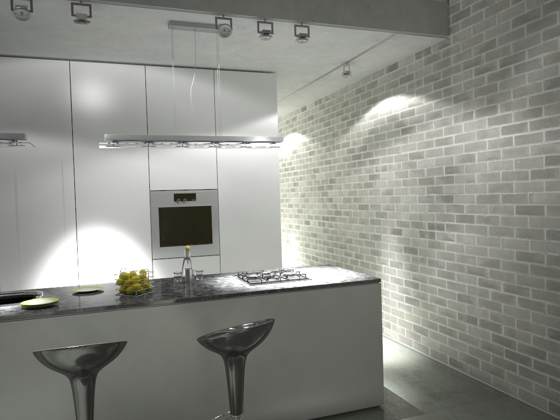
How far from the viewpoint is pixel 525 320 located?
3.64 m

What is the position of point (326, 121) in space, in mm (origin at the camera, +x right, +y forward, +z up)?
(642, 6734, 1226)

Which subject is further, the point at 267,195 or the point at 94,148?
the point at 267,195

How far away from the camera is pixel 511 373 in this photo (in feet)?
12.5

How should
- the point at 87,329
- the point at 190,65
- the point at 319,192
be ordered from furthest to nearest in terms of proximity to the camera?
the point at 319,192, the point at 190,65, the point at 87,329

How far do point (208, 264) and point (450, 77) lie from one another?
299 centimetres

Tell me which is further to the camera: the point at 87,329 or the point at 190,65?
the point at 190,65

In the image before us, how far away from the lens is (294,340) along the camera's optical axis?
11.2 ft

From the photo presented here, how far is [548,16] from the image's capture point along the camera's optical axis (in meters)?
3.36

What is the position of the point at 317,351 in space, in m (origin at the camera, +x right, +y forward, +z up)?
(0.27, 3.48, -1.02)

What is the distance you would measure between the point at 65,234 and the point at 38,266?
1.25ft

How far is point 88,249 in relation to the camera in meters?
4.72

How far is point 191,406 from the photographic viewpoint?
3.18m

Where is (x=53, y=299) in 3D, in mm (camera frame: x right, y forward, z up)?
(-1446, 3094, -574)

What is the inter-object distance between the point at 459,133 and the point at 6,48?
4.06 meters

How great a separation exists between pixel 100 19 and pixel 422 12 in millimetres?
2667

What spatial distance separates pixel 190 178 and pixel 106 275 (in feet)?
4.20

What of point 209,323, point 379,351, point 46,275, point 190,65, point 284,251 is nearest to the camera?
point 209,323

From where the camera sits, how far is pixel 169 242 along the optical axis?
498 centimetres

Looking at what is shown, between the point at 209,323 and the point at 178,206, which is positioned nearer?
the point at 209,323

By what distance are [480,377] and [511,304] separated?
0.77 metres

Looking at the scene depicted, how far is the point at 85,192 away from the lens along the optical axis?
470 cm

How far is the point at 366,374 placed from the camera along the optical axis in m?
3.63
